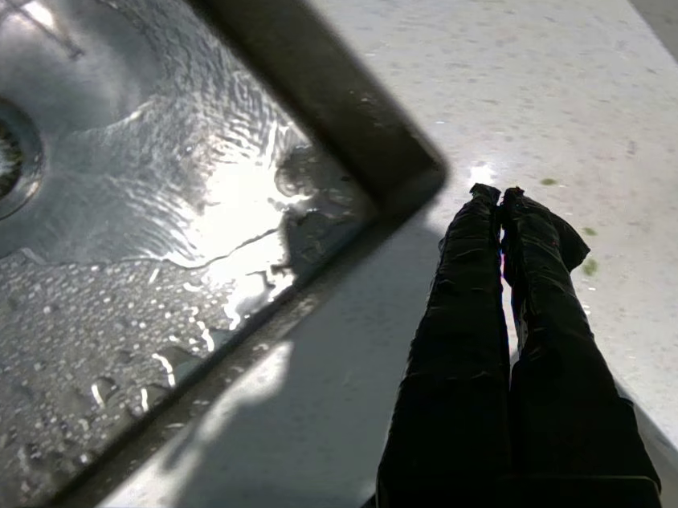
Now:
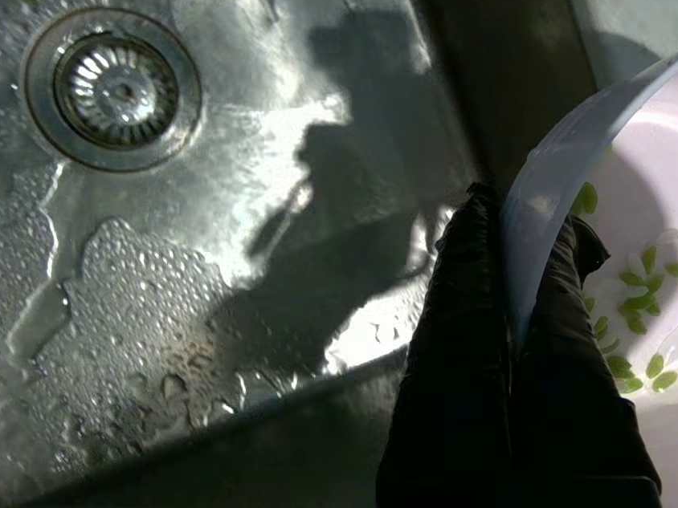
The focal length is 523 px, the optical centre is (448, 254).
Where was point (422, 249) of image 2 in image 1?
hidden
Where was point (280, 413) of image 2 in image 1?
[202, 375]
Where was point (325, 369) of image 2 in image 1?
[232, 325]
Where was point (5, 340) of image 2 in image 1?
out of view
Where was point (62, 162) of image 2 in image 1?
out of view
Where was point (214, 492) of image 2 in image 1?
hidden
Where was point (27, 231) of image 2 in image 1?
out of view
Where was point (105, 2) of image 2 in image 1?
out of view
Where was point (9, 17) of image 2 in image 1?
out of view
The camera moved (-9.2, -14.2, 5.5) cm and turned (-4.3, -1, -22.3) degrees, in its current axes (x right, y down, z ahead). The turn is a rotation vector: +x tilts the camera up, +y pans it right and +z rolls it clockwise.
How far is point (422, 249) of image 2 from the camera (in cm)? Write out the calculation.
Same point in image 1: hidden, so can't triangulate
Depth by eye: about 42.8 cm
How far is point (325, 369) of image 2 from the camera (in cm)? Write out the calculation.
Same point in image 1: (232, 325)
Lens distortion: small
Without the rotation = (232, 325) rotated by (4.3, 1, 22.3) degrees = (240, 201)
Shift in y = 201 - 369 = -168 px
Pixels from centre = 201 - 254 = -53 px
Depth = (focal length * move down - pixels from centre * move ahead) / shift = (523 * (-14.2) - (-53) * 5.5) / (-168) = (-7426.6 - (-291.5)) / (-168) = -7135.1 / (-168) = 42.5 cm
